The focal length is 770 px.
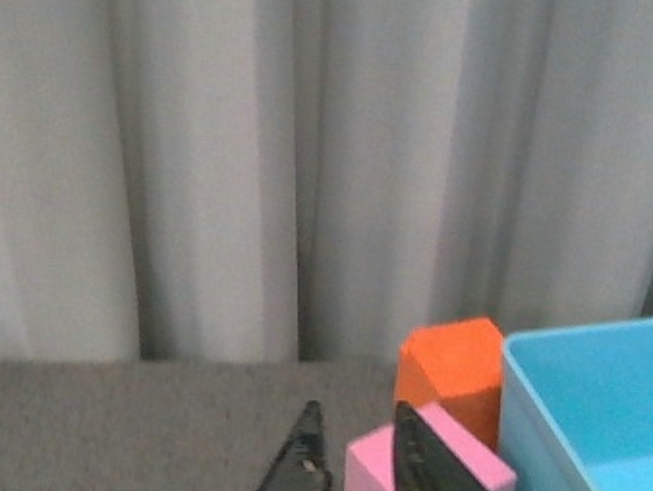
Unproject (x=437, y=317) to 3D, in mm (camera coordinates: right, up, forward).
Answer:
(78, -51, 550)

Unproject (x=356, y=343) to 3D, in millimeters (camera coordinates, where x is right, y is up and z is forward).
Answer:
(22, -75, 591)

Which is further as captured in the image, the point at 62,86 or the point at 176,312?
the point at 176,312

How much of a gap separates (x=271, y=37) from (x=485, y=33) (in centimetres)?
12.7

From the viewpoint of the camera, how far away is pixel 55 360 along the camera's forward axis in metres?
0.528

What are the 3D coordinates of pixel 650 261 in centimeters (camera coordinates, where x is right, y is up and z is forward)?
(21.4, -1.1, 52.4)

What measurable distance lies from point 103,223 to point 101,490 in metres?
0.165

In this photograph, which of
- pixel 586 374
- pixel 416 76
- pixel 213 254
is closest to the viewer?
pixel 586 374

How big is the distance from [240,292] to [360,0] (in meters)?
0.202

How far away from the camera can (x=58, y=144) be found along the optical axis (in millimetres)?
447

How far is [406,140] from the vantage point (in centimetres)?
49.4

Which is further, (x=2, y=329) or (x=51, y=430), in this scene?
(x=2, y=329)

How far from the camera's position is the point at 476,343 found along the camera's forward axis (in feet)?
1.511

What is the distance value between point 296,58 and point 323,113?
46mm

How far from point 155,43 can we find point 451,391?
0.264 meters

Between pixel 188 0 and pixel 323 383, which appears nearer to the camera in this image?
pixel 188 0

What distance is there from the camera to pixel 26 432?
46.7cm

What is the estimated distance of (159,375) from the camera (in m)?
0.521

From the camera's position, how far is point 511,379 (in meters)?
0.384

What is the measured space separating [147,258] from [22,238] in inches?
3.61

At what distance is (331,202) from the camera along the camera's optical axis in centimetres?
53.5

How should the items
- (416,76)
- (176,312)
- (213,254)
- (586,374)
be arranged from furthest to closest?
(176,312) → (213,254) → (416,76) → (586,374)

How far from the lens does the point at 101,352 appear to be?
0.533 metres
